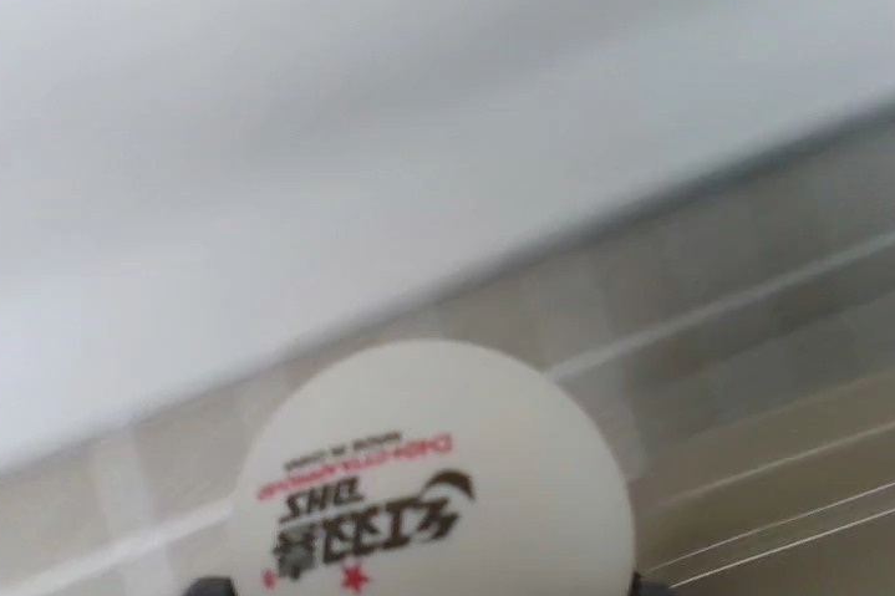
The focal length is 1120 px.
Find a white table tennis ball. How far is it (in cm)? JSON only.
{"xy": [430, 528], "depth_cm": 9.9}
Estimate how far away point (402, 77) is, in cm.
27.6
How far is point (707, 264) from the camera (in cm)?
32.2
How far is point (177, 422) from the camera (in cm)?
32.5
